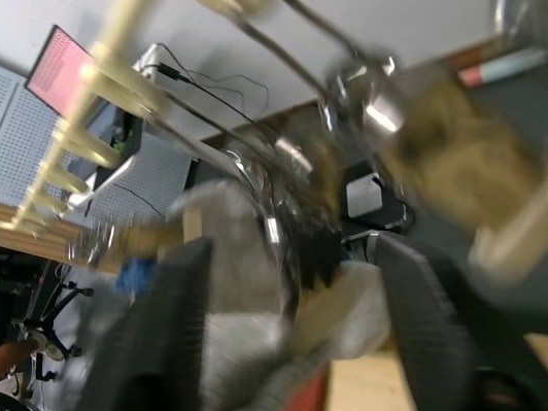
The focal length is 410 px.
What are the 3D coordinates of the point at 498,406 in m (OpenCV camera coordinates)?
(0.033, 0.030, 0.061)

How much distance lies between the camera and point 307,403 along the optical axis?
0.335 m

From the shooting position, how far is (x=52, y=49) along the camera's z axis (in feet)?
3.817

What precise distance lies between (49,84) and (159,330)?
4.786 ft

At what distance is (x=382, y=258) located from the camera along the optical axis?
0.101 meters

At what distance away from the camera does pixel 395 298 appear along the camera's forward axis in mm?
91

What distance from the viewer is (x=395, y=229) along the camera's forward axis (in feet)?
3.325

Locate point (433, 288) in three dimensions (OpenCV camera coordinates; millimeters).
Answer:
(29, 15, 75)

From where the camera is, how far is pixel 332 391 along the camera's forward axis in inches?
13.12

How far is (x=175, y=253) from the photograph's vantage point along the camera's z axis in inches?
3.43

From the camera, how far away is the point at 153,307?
0.070 m

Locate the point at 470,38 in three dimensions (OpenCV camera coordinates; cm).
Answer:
(49.1, -41.8, 101.1)

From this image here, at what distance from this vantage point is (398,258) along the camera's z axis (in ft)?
0.300
